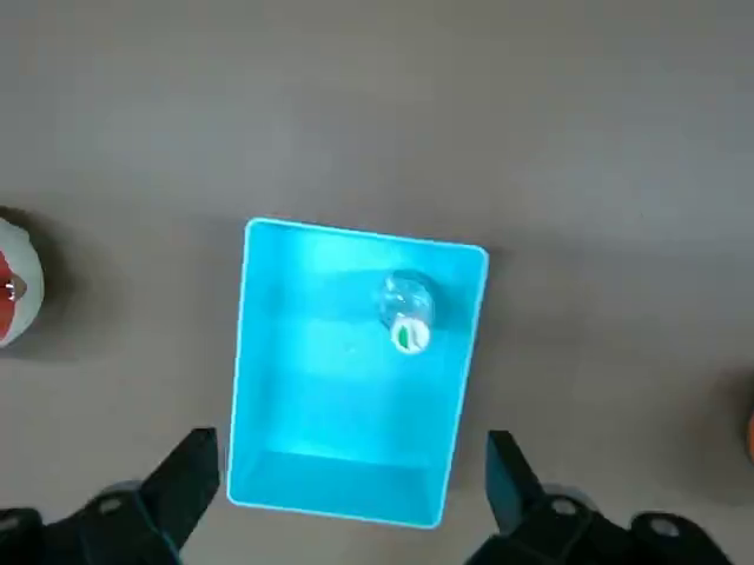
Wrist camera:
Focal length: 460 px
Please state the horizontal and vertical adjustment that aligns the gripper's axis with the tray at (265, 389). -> 14.1 centimeters left; 12.8 centimeters down
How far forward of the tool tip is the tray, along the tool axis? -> 40.4 centimeters
